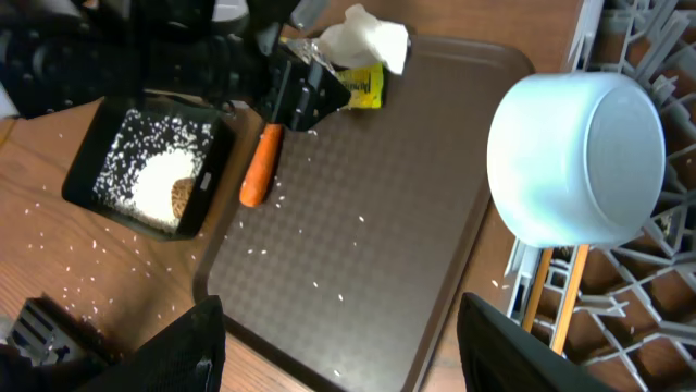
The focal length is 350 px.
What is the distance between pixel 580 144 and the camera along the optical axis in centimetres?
18.7

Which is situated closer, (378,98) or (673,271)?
(673,271)

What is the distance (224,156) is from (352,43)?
22.7 cm

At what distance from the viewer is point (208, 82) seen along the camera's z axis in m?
0.292

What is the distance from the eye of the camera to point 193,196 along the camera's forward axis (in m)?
0.451

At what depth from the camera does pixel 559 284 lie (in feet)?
0.984

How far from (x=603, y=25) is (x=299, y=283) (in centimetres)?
41.1

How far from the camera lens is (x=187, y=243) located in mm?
480

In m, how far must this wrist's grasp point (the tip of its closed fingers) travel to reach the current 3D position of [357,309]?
0.288

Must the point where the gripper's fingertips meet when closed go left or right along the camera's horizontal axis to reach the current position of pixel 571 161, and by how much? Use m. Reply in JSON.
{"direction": "right", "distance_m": 0.123}

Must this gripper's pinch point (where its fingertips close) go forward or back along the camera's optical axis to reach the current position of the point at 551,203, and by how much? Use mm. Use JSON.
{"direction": "forward", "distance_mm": 105}

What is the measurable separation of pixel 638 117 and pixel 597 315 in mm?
175

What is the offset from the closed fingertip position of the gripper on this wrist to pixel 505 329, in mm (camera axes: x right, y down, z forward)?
(33, -7, -22)

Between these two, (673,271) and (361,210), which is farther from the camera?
(361,210)

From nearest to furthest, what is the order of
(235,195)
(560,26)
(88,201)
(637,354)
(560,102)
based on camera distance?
(560,102) < (637,354) < (560,26) < (235,195) < (88,201)

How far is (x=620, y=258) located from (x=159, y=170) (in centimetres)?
57.3

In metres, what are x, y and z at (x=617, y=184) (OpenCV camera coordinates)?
(0.154, -0.005, 0.198)

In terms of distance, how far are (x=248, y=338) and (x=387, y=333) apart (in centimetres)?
16.5

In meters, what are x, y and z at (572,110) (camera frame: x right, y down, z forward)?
(0.123, -0.045, 0.190)

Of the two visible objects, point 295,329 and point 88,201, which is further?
point 88,201

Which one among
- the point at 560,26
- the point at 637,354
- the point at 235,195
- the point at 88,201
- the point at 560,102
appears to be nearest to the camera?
the point at 560,102

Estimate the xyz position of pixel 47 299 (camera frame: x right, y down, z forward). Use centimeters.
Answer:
(-47.1, 16.8, 55.4)

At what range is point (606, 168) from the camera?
0.195 m

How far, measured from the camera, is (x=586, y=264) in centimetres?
30.5

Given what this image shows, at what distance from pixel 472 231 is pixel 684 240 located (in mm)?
160

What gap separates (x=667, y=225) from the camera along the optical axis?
0.284 m

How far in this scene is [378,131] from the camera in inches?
16.37
